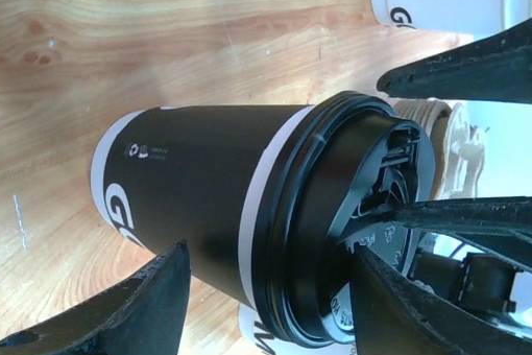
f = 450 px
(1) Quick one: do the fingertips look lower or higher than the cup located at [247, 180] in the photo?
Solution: lower
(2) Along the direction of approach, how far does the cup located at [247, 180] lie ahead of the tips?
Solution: approx. 7 mm
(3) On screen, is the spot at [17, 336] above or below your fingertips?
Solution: below
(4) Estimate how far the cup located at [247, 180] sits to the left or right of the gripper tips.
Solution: left by 6 mm
